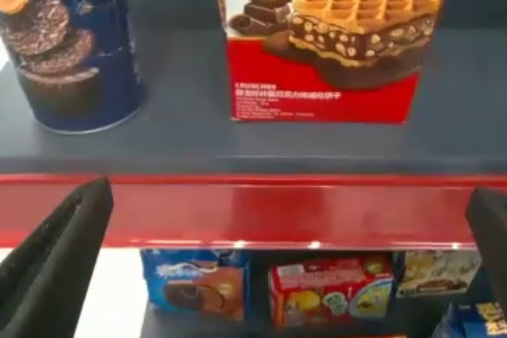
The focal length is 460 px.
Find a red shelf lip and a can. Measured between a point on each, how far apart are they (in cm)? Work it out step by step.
Red shelf lip: at (295, 211), depth ≈ 24.3 cm
Can: at (59, 9), depth ≈ 20.8 cm
Difference across the image ≈ 14.4 cm
Depth difference = 24.3 − 20.8 = 3.5 cm
Total distance = √(difference across the image² + depth difference²) = √(14.4² + 3.5²) = 14.8 cm
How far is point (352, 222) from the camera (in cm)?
24.4
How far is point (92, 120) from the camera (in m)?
0.255
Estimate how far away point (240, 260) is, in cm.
58.2
